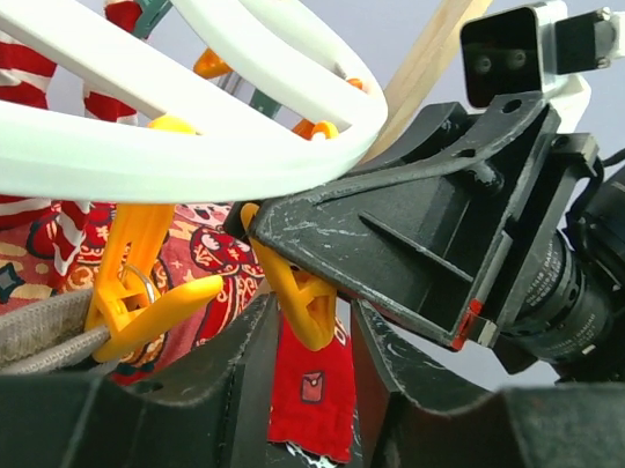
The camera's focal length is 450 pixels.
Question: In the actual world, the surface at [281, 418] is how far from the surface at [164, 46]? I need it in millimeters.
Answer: 612 millimeters

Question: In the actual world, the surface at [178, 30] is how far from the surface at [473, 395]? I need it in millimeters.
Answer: 808 millimeters

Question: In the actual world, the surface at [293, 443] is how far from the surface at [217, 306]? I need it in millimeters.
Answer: 231 millimeters

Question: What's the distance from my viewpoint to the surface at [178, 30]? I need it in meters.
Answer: 0.753 meters

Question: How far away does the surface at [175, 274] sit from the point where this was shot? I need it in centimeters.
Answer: 50.2 centimeters

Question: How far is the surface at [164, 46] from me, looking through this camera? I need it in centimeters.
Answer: 75.2 centimeters

